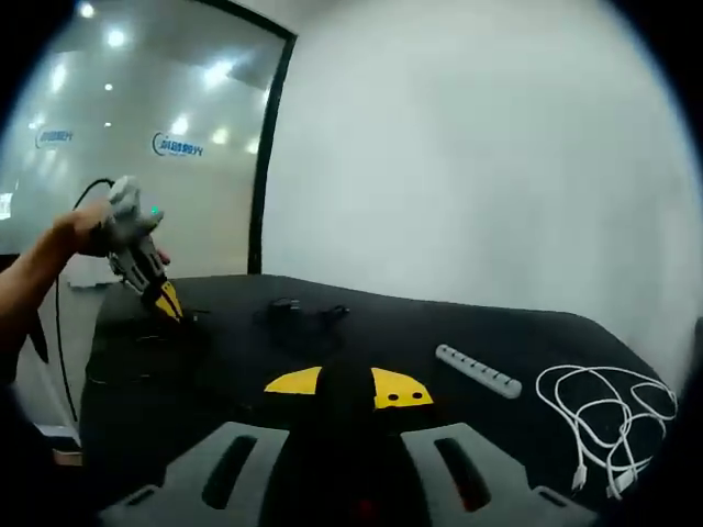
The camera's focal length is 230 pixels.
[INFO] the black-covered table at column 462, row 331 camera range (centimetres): 35.4
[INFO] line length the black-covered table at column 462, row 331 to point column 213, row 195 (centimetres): 104.2
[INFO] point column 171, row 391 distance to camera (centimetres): 13.4
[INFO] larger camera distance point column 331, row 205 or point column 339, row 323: point column 331, row 205
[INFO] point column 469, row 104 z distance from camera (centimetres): 49.3
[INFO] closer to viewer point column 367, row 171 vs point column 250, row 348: point column 250, row 348
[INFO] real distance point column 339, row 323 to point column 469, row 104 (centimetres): 68.6
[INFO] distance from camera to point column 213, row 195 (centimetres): 86.6
